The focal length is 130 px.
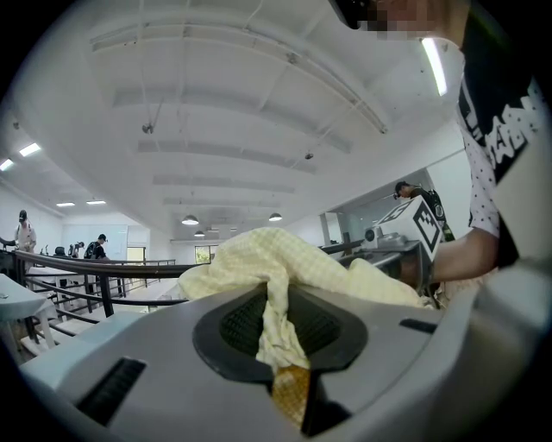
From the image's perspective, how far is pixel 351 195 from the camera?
3632mm

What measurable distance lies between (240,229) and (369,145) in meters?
6.660

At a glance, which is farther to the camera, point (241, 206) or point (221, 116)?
point (241, 206)

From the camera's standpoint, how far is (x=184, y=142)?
255.9 cm

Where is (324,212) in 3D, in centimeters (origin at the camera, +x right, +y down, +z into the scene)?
(188.9, -32.7, 473.8)

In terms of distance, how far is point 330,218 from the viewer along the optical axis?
5592mm

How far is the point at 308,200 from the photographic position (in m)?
5.266

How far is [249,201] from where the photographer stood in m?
6.027

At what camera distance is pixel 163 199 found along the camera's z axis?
14.385 feet

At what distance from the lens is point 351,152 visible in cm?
339.2

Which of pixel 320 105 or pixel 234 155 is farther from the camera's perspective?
pixel 234 155

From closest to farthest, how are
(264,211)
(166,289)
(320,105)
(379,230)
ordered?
1. (379,230)
2. (320,105)
3. (166,289)
4. (264,211)

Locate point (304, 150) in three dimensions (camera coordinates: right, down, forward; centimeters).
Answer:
(88.2, -212.7, 359.1)

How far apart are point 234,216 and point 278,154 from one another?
4.111m

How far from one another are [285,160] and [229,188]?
229.2 cm

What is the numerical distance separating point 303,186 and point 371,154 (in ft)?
9.660

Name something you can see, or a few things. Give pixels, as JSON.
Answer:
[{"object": "cloth", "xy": [285, 259]}]

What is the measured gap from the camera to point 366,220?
15.548ft
